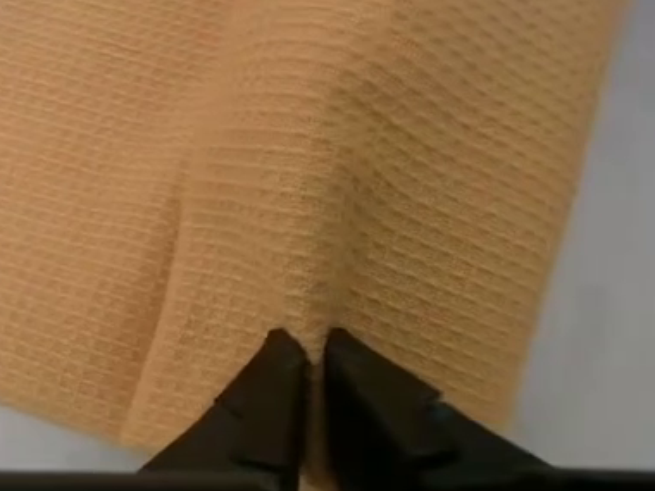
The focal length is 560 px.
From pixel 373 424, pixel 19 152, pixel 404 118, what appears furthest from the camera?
pixel 19 152

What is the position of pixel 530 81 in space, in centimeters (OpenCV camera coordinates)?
(4.6, -3.8, 13.6)

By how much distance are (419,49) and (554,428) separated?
0.100m

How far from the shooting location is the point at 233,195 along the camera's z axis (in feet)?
0.404

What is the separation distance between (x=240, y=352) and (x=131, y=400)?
38 millimetres

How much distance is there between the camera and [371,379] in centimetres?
8.2

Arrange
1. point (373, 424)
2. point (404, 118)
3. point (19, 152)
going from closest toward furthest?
point (373, 424), point (404, 118), point (19, 152)

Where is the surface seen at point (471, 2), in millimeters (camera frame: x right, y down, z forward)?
(31, -53, 129)

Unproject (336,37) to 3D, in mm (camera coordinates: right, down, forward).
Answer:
(2, -43, 117)

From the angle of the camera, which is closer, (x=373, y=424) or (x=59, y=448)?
(x=373, y=424)

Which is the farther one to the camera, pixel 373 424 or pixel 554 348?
pixel 554 348

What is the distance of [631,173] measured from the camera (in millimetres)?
168

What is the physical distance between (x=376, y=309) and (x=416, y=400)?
0.157 ft

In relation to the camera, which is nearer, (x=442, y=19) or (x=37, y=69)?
(x=442, y=19)

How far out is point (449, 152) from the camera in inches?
5.02

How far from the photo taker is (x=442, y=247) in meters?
0.127

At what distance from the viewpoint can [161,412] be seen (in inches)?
5.09

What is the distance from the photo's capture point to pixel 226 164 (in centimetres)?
12.5

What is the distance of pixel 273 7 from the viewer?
126 mm

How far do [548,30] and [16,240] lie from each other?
0.144 meters

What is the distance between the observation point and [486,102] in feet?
0.432

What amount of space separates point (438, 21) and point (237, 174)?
54 millimetres

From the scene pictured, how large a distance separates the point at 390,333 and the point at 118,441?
75 millimetres
